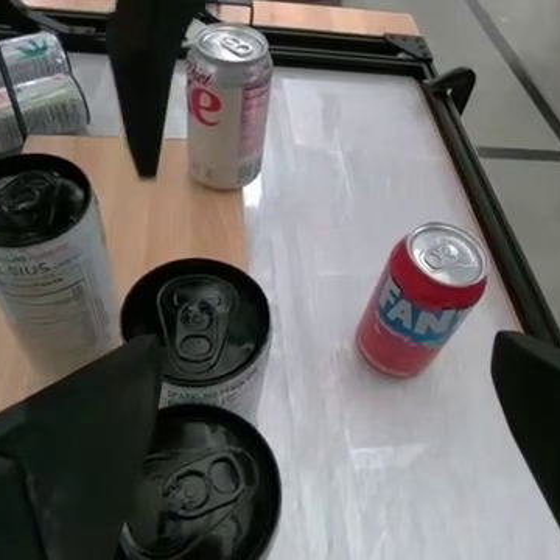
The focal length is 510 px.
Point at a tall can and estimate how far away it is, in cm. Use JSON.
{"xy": [229, 63], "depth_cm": 35.4}
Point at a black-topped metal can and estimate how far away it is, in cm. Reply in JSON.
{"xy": [28, 224], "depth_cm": 19.7}
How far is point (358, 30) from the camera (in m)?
0.73
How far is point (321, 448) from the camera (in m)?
0.36
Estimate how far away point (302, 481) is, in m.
0.35
